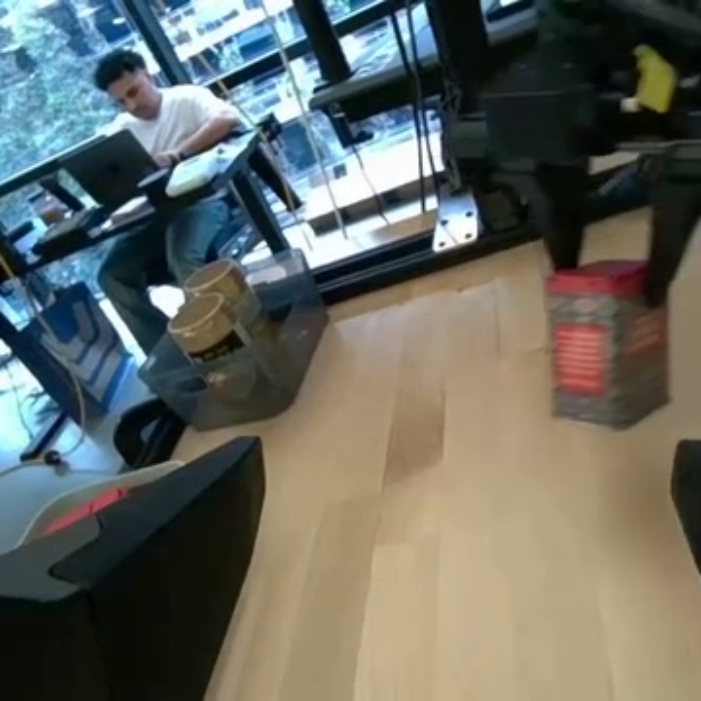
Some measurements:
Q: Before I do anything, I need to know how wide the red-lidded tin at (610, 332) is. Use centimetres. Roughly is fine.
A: About 6 centimetres, judging by the image.
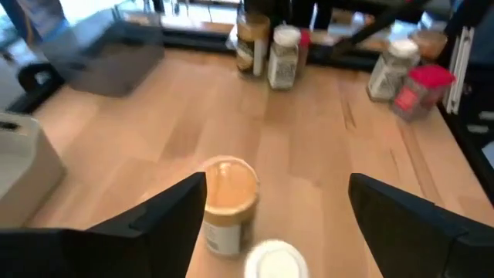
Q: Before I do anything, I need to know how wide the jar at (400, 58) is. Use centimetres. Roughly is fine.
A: About 5 centimetres, judging by the image.
